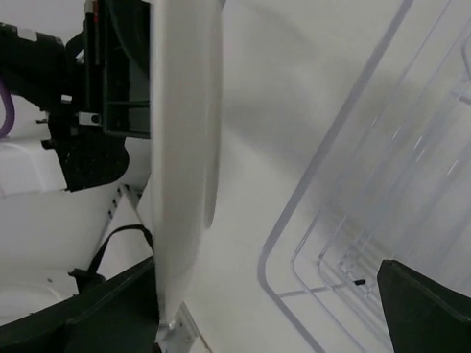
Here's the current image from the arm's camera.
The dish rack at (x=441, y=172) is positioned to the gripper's right.
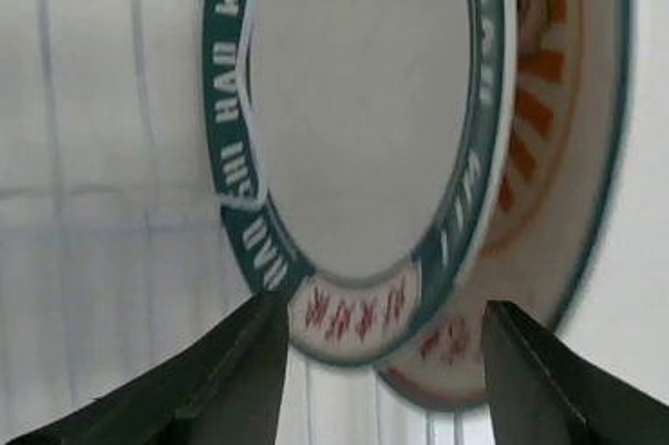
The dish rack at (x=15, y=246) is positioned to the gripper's left.
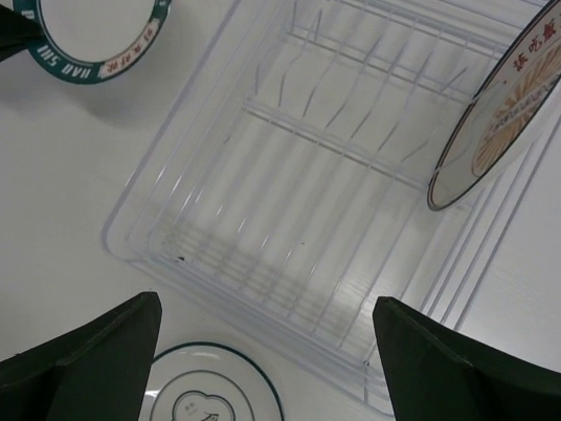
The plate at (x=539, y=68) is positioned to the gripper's right.
